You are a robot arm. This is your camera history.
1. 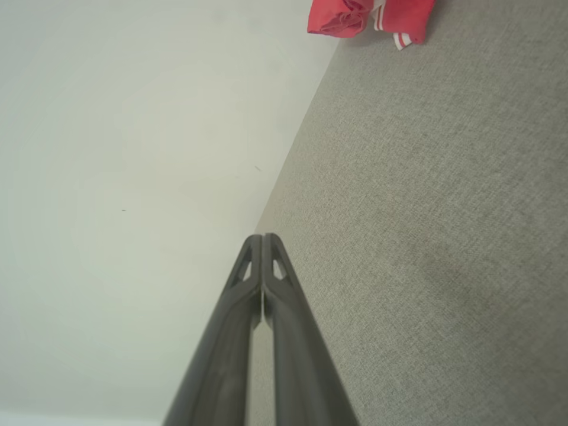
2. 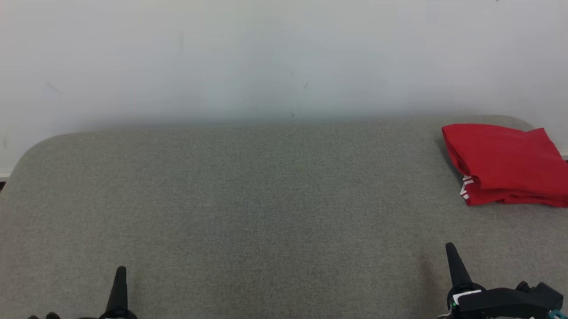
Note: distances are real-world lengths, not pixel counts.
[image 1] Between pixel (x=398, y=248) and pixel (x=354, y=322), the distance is 61 mm.
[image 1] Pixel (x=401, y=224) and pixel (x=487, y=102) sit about 82 mm from each other.
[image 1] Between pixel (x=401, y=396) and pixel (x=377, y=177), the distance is 151 mm.
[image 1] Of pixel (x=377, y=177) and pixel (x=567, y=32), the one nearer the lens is pixel (x=567, y=32).
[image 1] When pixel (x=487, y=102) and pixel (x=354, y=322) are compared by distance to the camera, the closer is pixel (x=487, y=102).
